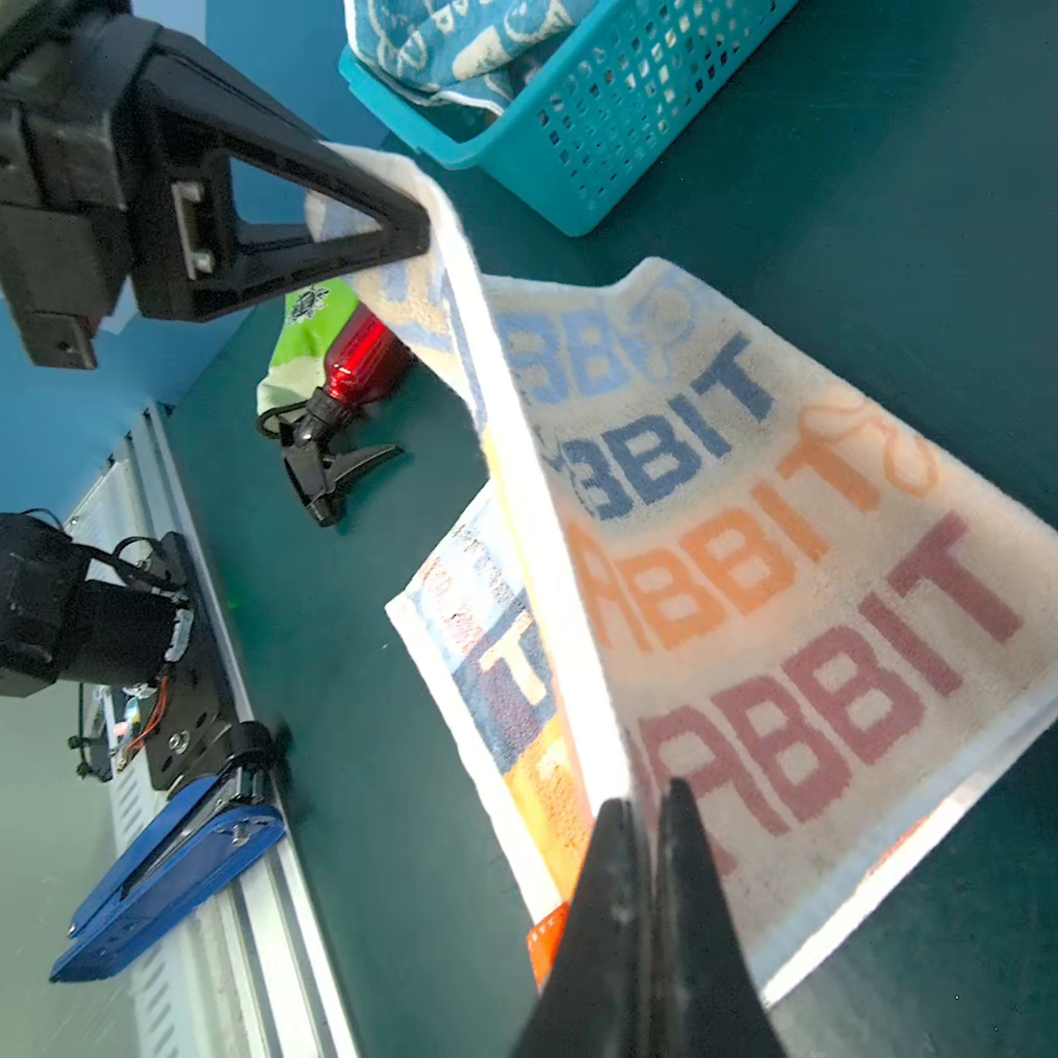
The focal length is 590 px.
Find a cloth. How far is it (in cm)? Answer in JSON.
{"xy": [763, 607], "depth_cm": 21.9}
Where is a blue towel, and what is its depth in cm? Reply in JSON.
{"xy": [464, 53], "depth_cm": 42.2}
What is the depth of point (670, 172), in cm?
38.5
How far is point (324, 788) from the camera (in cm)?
33.3
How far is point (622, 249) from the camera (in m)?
0.379
